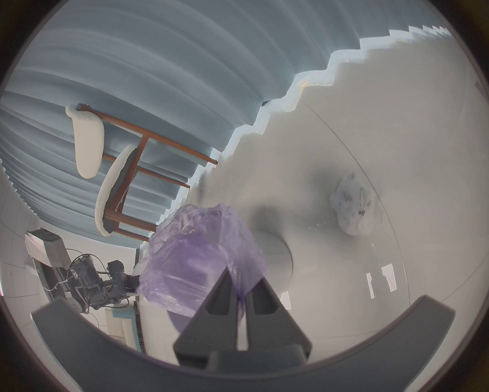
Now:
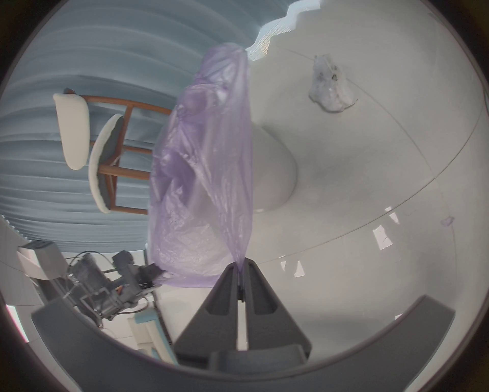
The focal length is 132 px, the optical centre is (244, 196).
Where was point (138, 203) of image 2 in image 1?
[141, 214]
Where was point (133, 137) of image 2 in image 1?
[147, 160]
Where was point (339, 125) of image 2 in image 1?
[347, 249]
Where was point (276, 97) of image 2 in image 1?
[294, 181]
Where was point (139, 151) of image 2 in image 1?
[150, 174]
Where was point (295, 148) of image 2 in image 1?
[296, 253]
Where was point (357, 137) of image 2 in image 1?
[357, 269]
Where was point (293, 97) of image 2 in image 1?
[312, 192]
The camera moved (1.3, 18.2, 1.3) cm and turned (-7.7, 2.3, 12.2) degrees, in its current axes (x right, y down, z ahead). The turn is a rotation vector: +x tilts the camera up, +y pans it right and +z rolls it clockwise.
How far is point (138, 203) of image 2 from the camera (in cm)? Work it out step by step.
In image 1: (141, 214)
Lens distortion: too large to triangulate
Depth by eye ≈ 108.3 cm
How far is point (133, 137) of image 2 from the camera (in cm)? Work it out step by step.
In image 1: (147, 160)
Lens distortion: too large to triangulate
Depth by eye ≈ 60.0 cm
